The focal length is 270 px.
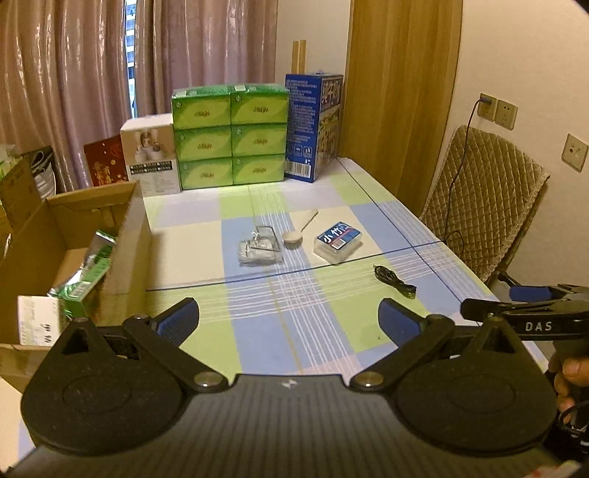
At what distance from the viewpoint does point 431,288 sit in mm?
424

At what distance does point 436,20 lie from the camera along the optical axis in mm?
635

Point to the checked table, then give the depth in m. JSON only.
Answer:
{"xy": [258, 341], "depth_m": 0.338}

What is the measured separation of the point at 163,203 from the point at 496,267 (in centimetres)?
101.3

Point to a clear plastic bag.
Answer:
(260, 246)

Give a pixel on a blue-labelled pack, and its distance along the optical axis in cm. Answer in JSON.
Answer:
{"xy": [338, 241], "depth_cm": 47.0}

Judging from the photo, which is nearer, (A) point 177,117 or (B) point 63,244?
(B) point 63,244

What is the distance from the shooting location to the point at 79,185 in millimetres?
1284

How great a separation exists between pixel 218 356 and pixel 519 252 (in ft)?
3.179

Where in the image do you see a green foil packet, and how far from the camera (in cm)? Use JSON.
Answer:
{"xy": [86, 271], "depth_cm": 33.4}

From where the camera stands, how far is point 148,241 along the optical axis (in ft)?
1.481

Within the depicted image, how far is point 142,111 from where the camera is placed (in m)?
1.210

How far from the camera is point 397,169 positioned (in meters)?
0.975

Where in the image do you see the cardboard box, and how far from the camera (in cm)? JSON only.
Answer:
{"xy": [126, 254], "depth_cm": 31.2}

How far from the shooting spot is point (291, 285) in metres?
0.425

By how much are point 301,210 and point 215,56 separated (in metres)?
1.153

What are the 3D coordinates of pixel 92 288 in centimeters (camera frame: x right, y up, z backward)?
(-25.8, -7.3, -28.7)

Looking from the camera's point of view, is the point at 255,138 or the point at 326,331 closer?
the point at 326,331

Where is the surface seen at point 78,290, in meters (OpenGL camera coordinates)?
(-0.276, -0.075, -0.275)

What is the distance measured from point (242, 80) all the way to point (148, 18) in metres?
0.651

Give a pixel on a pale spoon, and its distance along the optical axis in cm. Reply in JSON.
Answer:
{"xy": [295, 235], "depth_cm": 51.0}

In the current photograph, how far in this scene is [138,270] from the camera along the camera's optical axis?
0.362 m

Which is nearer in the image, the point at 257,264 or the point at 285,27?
the point at 257,264
